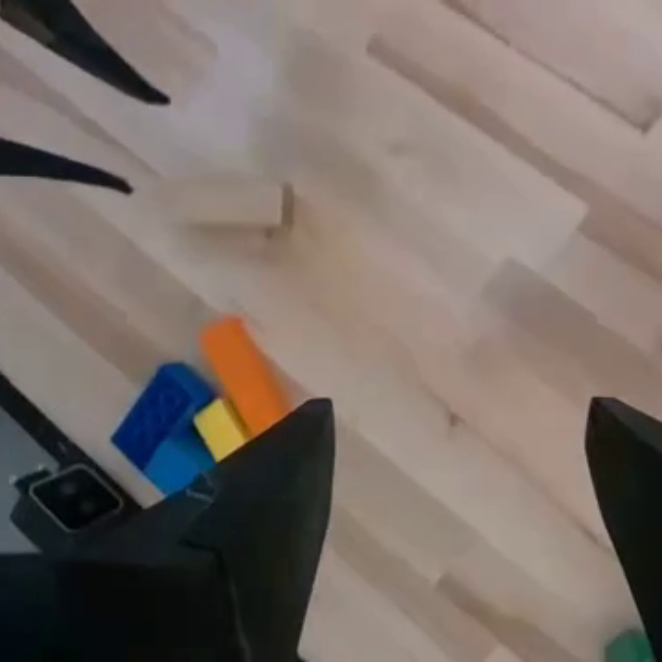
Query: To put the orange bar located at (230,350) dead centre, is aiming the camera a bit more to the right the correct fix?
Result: no
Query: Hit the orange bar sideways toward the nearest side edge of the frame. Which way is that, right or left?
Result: left
